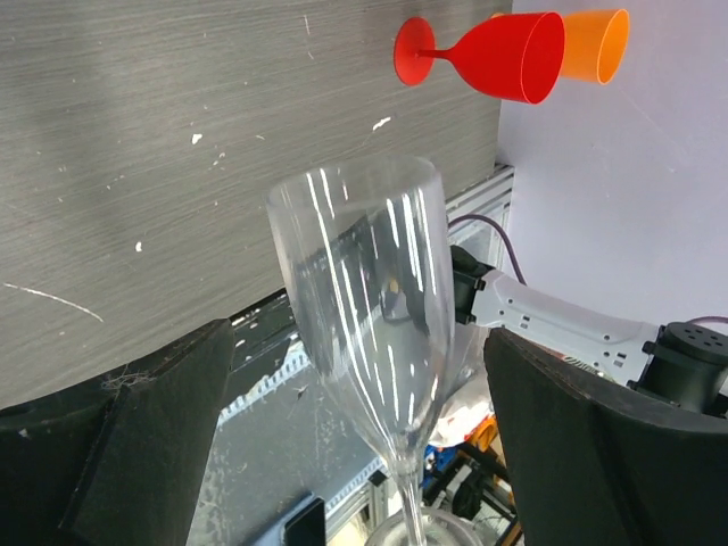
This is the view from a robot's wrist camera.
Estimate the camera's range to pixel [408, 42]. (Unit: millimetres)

approx. 520mm

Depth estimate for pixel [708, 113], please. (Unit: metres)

approx. 0.589m

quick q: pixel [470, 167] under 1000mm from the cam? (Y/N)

Y

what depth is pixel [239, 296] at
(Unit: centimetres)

approx. 48.5cm

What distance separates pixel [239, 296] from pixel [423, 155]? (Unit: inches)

approx. 12.6in

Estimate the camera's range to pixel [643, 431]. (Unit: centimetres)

approx. 6.3cm

